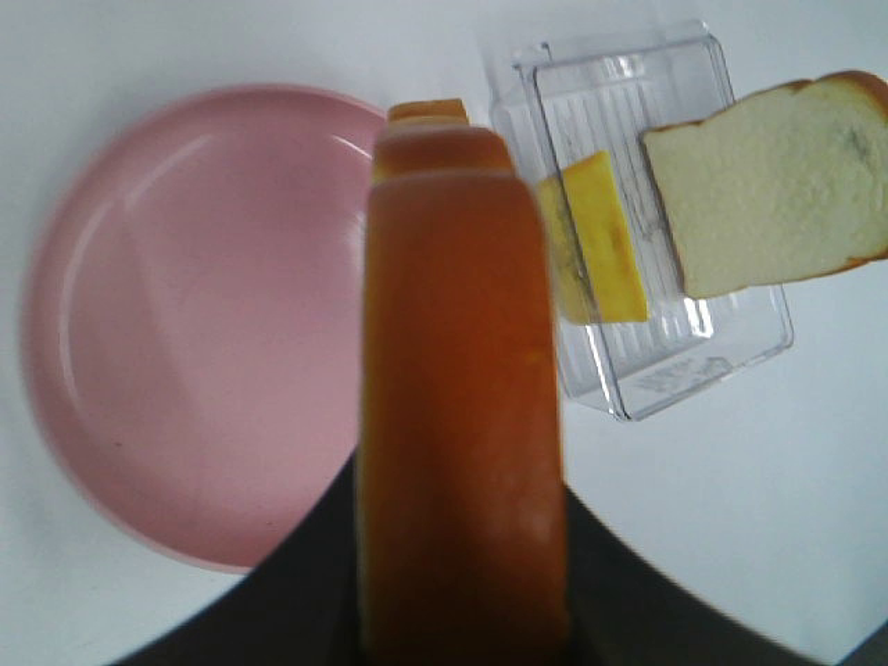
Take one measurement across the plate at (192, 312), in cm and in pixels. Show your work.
True size: about 18.3 cm
Edges: (173, 552), (214, 92)
Size in the image = sqrt((214 - 173)^2 + (552 - 92)^2) = 462 px
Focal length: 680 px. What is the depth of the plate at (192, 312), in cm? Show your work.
Distance from the camera = focal length * true size / size in the image = 680 * 18.3 / 462 = 26.9 cm
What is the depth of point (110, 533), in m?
0.28
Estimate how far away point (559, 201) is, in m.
0.33
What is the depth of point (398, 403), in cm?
6.2
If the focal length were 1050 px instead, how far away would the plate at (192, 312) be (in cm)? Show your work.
Distance from the camera = focal length * true size / size in the image = 1050 * 18.3 / 462 = 41.6 cm
